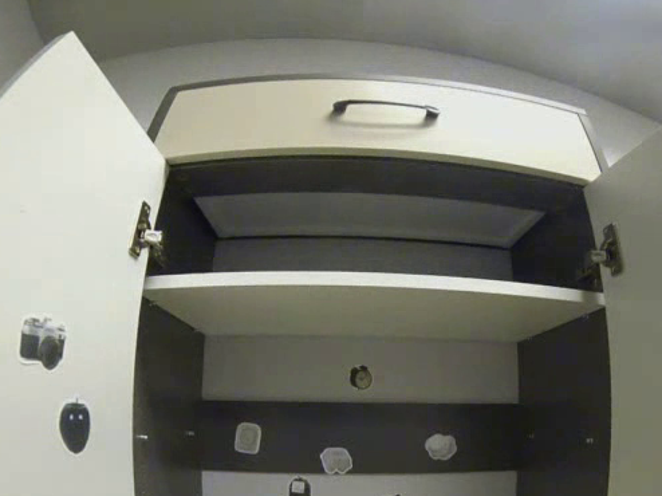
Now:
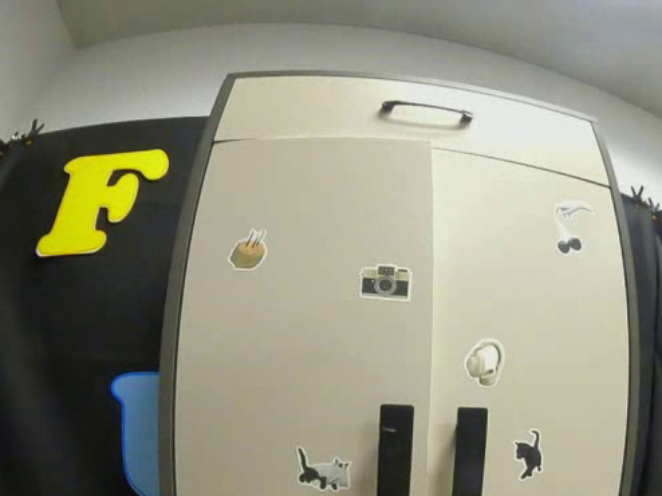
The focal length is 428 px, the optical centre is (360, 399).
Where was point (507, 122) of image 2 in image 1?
[480, 117]
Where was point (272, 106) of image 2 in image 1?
[216, 114]
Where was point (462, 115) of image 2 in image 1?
[427, 112]
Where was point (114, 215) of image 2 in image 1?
hidden
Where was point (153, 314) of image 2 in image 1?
hidden
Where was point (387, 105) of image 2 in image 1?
[340, 105]
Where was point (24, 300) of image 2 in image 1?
out of view
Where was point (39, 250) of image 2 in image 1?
hidden
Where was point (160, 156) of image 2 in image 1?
hidden
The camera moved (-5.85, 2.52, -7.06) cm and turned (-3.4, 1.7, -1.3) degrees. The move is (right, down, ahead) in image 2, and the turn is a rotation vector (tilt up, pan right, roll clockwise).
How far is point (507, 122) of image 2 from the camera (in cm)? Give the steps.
Match in image 1: (480, 117)
Lens distortion: too large to triangulate
Depth ≈ 43.7 cm
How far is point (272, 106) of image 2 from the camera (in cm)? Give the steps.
Match in image 1: (216, 114)
Lens distortion: too large to triangulate
Depth ≈ 41.9 cm
